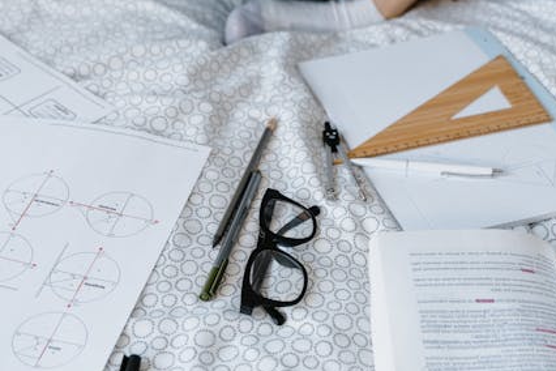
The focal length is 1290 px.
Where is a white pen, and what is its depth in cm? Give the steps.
Location: (427, 167)
Endpoints: (351, 161), (501, 173)
Size in pixels = √((501 - 351)² + (173 - 161)²) = 150 px
True size ≈ 12.3 cm
Depth = focal length · true size / size in pixels = 1290 · 12.3 / 150 = 105.8 cm
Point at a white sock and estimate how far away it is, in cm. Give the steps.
Location: (300, 16)
Endpoints: (226, 22), (379, 11)
Size in pixels = √((379 - 226)² + (22 - 11)²) = 153 px
True size ≈ 14.9 cm
Depth = focal length · true size / size in pixels = 1290 · 14.9 / 153 = 125.6 cm
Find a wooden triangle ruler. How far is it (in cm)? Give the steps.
Location: (453, 115)
Endpoints: (349, 154), (529, 89)
Size in pixels = √((529 - 349)² + (154 - 89)²) = 191 px
True size ≈ 16.6 cm
Depth = focal length · true size / size in pixels = 1290 · 16.6 / 191 = 112.1 cm
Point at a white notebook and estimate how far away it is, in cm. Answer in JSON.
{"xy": [516, 153], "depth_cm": 107.9}
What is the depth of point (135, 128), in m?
1.098
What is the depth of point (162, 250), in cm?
99.6
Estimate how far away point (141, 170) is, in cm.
105.2
